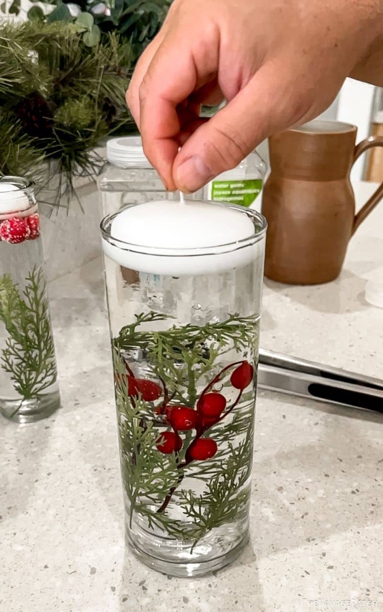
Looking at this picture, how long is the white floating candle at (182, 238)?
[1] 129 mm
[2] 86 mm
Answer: 2
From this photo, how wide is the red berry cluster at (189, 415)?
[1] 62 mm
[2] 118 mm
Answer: 1
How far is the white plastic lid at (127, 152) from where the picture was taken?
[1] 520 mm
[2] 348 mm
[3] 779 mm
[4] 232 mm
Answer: 3
